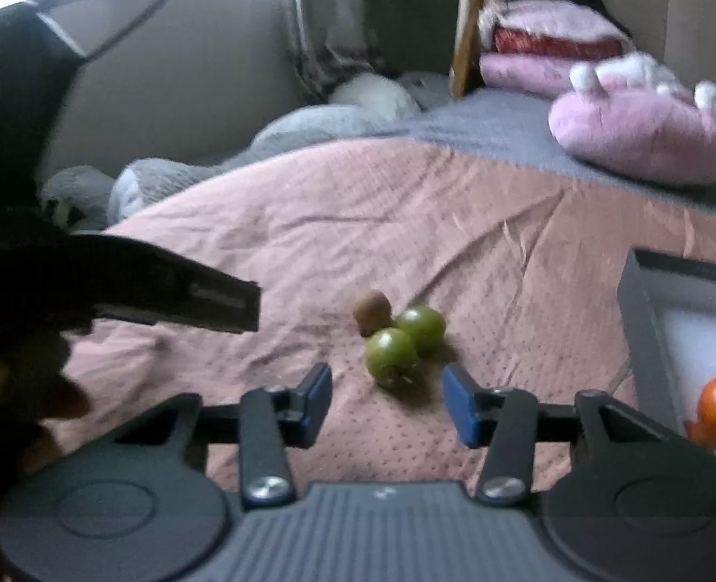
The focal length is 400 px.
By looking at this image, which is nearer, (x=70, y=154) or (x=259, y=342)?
(x=259, y=342)

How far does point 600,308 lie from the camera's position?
25.1 centimetres

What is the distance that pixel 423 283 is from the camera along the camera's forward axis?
11.32 inches

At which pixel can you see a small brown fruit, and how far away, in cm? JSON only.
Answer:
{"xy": [372, 309], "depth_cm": 25.0}

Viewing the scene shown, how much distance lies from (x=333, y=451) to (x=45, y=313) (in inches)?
5.49

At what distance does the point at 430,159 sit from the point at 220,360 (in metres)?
0.37

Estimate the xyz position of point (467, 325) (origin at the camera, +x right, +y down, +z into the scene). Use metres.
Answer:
(0.071, 0.023, 0.253)

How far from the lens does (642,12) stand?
1066 millimetres

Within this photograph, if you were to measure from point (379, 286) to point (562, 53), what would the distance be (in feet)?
3.56

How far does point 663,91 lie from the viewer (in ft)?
1.46

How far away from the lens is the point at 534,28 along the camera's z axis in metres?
0.92

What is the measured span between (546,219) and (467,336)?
0.610ft

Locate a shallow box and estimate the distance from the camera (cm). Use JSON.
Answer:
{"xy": [645, 330], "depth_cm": 18.9}

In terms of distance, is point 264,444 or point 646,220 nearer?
point 264,444

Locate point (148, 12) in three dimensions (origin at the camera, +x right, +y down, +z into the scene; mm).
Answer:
(-687, -861, 911)

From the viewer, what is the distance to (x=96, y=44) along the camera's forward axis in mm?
825

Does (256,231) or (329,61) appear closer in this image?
(256,231)

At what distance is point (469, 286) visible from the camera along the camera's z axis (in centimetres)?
28.4

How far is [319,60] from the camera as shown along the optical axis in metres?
1.39
